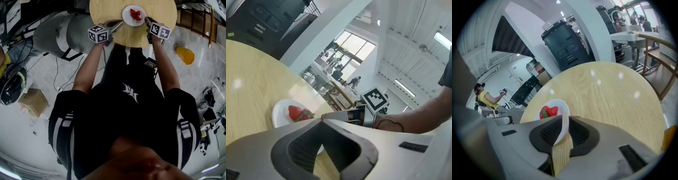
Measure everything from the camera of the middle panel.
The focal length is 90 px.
The plate at (281, 112) further away than the surface at (389, 87)?
no

What's the depth to the surface at (368, 40) (millimetres)? Tell me briefly.
Around 4646 millimetres.

From the camera, how far is the surface at (278, 57) (millimetres)? Tell me briefly.
Looks like 878 millimetres.

distance camera the surface at (288, 120)
In millimetres, please. Tell me briefly.
Approximately 172 millimetres.

How far back from the lens is the surface at (375, 113) (millimetres)? Tell me briefly.
I'd say 215 millimetres.

